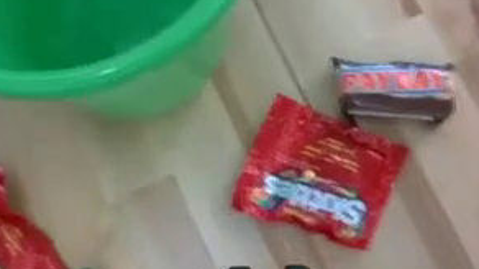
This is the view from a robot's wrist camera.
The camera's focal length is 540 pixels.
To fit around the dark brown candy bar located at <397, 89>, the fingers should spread 3.1 centimetres.
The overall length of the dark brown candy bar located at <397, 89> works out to 6.1 centimetres.
